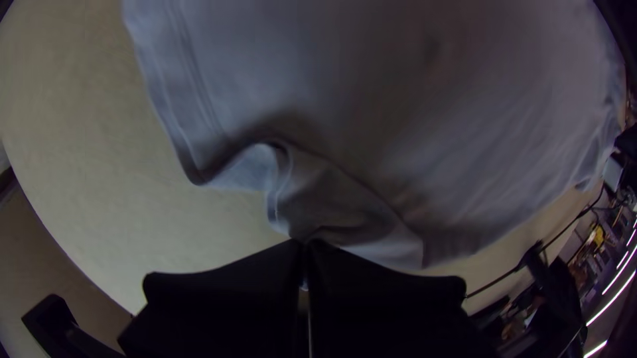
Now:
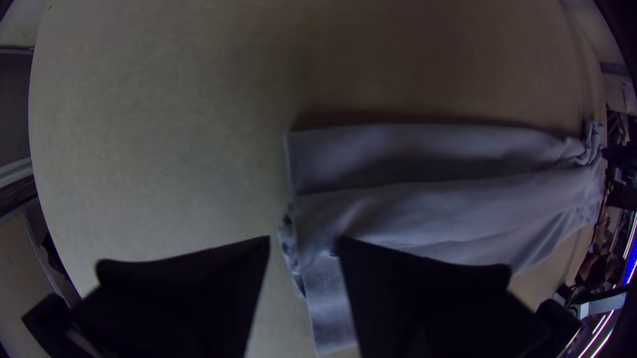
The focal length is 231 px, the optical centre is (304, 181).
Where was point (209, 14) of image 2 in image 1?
out of view
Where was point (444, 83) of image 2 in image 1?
out of view
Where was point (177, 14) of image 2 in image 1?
out of view
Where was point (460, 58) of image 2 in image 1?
out of view
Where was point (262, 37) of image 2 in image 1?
out of view
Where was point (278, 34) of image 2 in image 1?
out of view
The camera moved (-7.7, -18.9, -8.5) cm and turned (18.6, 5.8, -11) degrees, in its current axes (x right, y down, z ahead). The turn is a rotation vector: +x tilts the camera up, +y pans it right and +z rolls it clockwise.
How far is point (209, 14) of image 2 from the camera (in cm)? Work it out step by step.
Match in image 1: out of view, so can't triangulate
Estimated depth ≈ 10.3 cm
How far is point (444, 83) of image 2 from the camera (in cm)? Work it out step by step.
Match in image 1: out of view, so can't triangulate
Estimated depth ≈ 12.6 cm
